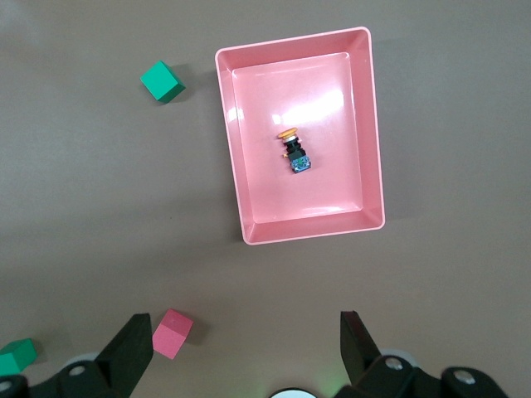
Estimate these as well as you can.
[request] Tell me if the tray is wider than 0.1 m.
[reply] Yes.
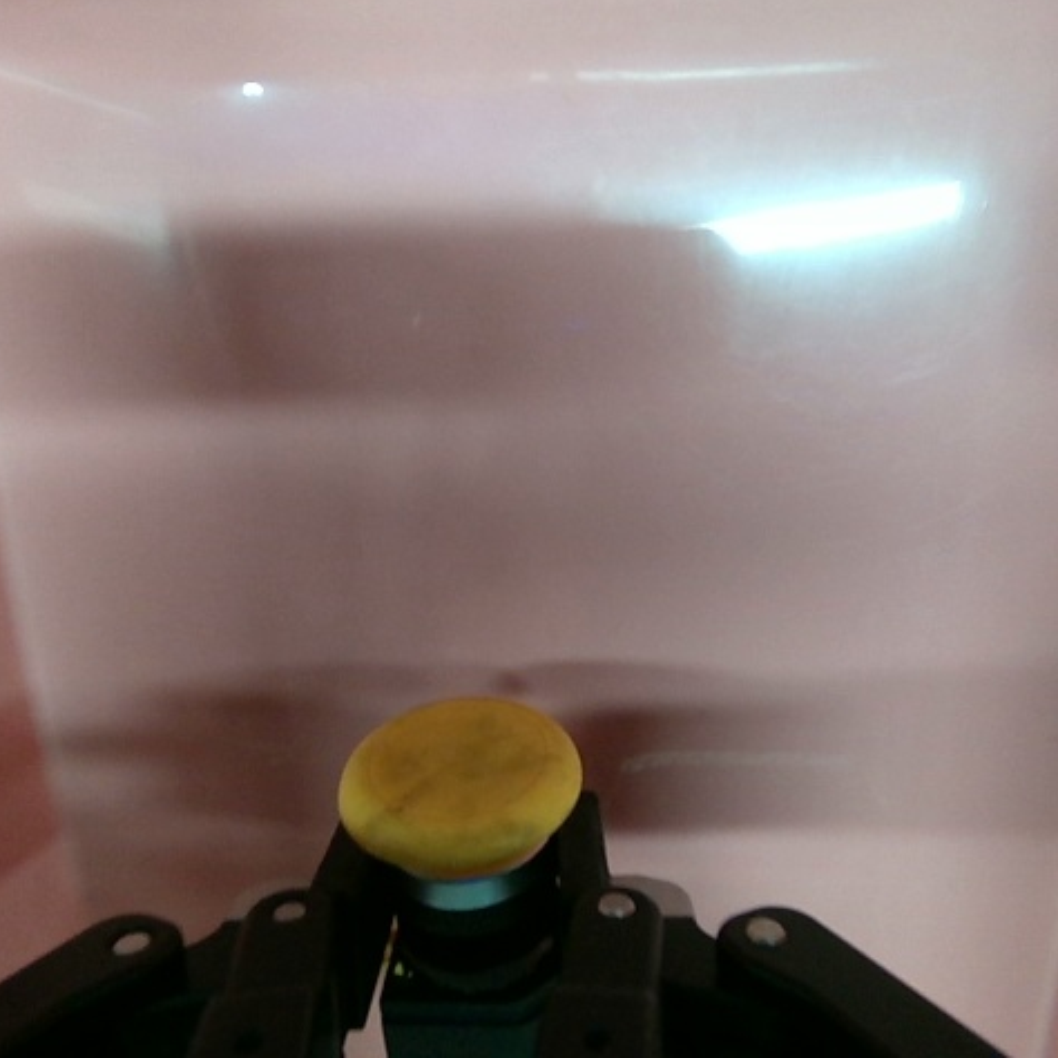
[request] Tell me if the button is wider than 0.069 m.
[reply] No.
